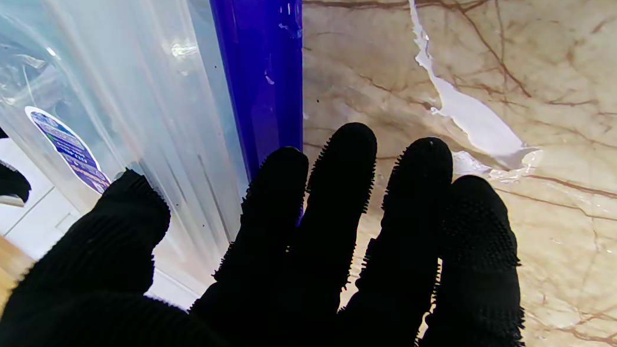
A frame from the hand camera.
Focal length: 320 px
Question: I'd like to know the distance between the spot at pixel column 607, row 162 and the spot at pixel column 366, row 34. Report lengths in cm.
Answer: A string stretched from the spot at pixel column 607, row 162 to the spot at pixel column 366, row 34 would measure 8.5 cm.

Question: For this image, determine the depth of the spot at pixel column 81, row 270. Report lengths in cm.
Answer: The spot at pixel column 81, row 270 appears at a camera distance of 7.1 cm.

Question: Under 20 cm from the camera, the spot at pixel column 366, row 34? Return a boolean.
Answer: true

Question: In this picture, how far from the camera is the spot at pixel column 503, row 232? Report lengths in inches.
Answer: The z-distance from the camera to the spot at pixel column 503, row 232 is 3.8 in.

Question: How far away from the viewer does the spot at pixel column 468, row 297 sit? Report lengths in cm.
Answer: The distance from the camera to the spot at pixel column 468, row 297 is 9.5 cm.

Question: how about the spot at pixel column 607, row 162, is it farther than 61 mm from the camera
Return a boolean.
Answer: true

